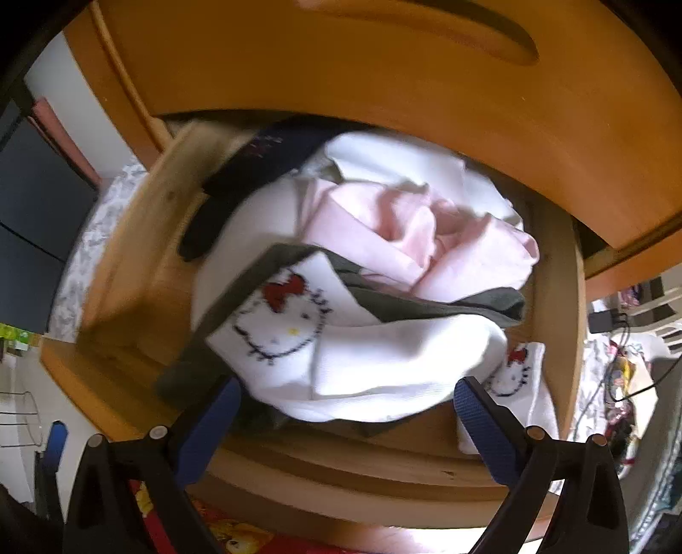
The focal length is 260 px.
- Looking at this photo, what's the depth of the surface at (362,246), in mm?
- ~124 millimeters
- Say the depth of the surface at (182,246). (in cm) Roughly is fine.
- ~18 centimeters
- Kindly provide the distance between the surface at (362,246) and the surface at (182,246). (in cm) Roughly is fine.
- ~16 centimeters
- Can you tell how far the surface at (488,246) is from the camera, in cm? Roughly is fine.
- ~11 centimeters
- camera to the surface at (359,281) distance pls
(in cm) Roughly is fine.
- ~12 centimeters
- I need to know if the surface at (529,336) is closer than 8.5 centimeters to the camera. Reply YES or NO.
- NO
